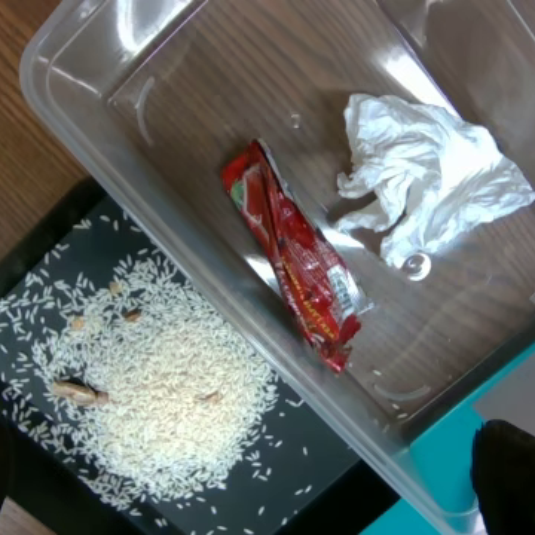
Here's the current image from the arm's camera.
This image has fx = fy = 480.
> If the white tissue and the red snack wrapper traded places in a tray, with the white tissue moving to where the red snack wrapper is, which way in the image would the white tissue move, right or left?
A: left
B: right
A
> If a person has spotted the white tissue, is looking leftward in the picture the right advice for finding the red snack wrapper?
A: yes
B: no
A
